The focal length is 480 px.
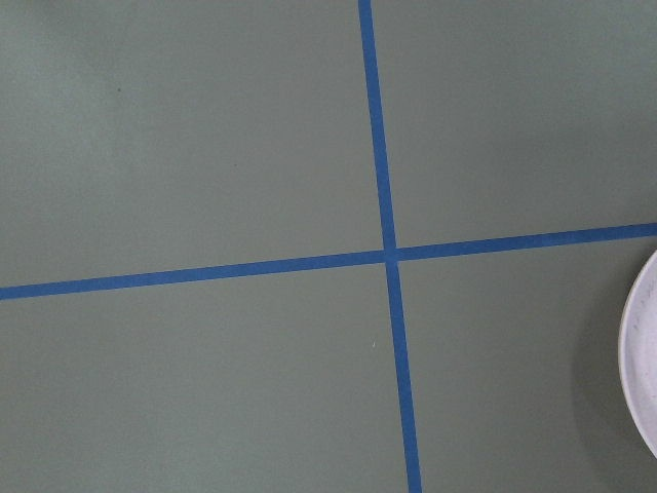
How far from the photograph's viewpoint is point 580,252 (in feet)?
1.172

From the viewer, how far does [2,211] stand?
392 mm

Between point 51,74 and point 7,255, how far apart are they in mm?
154

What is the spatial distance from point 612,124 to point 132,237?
38.1 centimetres

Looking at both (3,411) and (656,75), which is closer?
(656,75)

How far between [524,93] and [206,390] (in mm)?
336

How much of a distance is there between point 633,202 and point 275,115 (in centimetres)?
28.0

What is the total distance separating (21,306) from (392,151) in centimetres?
32.5

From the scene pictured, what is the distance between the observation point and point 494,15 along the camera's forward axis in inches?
14.56

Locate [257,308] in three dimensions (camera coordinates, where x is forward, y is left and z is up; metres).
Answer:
(0.373, 0.056, -0.046)

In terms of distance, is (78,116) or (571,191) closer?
(571,191)

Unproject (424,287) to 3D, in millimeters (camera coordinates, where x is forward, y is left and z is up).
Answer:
(364, -73, -29)

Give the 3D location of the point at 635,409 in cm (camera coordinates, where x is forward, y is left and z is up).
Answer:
(32.6, -21.1, -11.0)

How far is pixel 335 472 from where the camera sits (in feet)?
1.190

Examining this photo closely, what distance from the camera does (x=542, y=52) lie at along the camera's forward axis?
366 mm

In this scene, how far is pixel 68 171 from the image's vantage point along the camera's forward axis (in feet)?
1.278

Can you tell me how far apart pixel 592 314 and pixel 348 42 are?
27.9cm

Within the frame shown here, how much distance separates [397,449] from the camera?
36.0cm

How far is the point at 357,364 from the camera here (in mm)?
365

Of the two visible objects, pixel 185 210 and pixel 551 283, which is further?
pixel 185 210

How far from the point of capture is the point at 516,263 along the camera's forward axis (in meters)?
0.360
